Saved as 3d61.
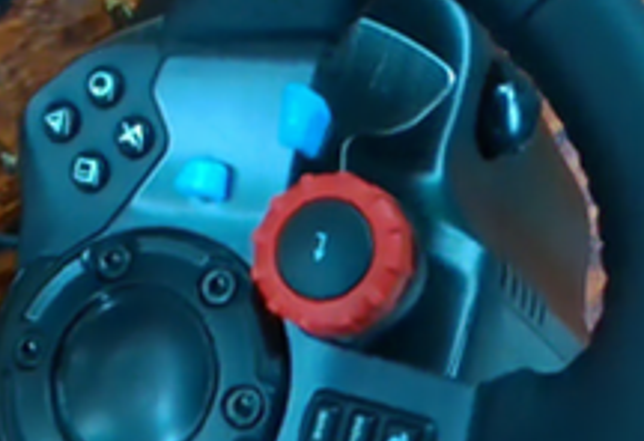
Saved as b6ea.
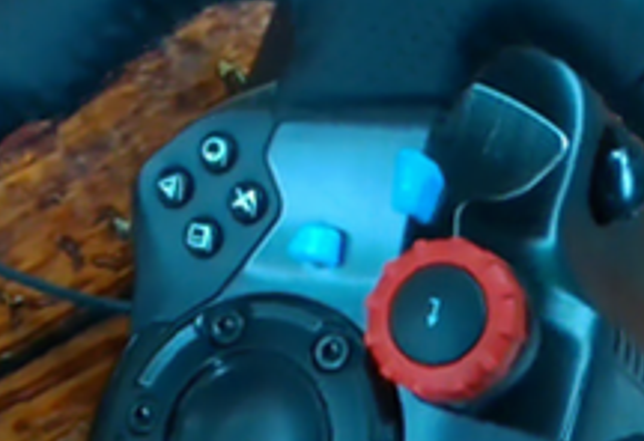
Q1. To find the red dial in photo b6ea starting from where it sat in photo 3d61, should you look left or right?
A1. right

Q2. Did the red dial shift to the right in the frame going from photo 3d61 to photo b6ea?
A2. yes

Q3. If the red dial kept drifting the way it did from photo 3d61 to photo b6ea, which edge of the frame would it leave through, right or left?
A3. right

